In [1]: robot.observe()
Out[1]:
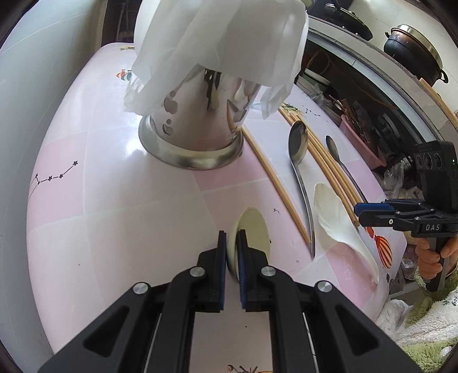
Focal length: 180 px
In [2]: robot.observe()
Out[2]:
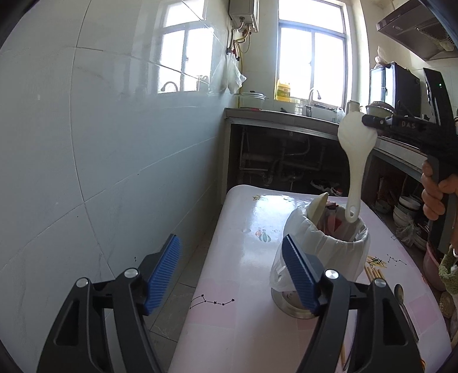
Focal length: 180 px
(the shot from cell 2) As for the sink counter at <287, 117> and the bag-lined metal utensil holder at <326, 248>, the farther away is the sink counter.
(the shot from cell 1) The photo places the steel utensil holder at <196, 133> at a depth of 14.6 cm.
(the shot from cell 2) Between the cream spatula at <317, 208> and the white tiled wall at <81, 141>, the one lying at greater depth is the white tiled wall.
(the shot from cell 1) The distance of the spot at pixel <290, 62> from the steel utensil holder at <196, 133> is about 9.4 cm.
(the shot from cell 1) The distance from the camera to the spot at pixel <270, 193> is 18.3 cm.
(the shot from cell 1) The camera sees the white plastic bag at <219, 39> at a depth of 6.9 cm.
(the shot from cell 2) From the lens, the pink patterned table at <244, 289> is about 28.4 cm away.
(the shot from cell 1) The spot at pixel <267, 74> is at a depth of 9.5 cm.
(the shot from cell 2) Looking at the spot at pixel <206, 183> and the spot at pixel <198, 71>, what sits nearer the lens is the spot at pixel <198, 71>.
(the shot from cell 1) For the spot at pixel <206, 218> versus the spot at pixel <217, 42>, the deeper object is the spot at pixel <206, 218>.
